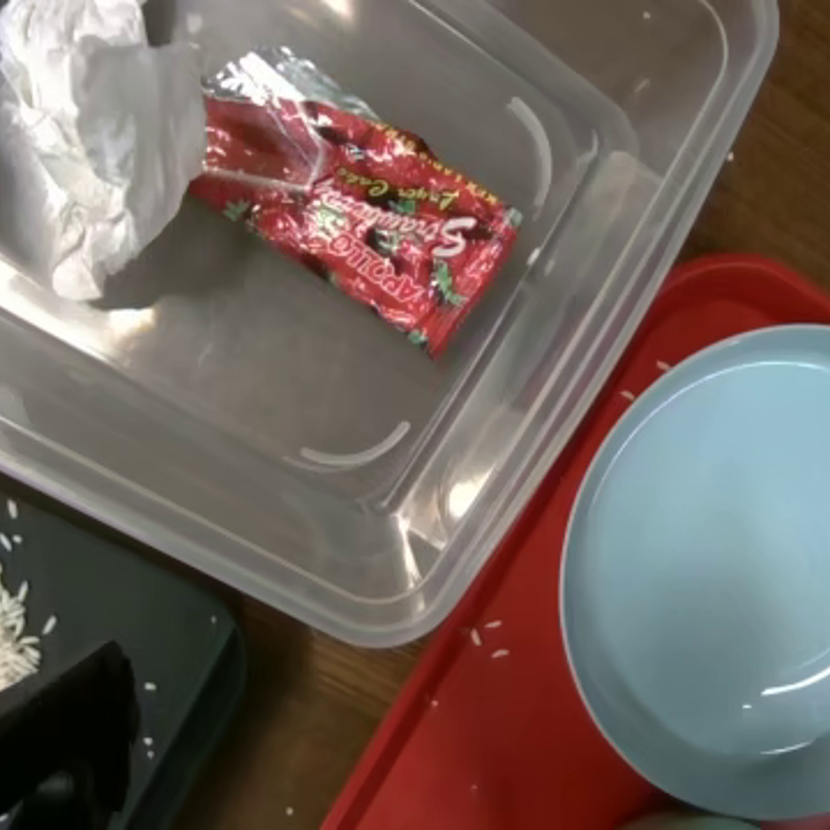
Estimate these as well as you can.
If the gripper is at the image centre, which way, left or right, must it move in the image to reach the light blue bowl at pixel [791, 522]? right
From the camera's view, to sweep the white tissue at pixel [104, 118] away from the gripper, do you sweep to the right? no
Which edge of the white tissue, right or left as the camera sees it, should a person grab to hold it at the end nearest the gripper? right
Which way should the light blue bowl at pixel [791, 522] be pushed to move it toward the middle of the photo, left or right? left
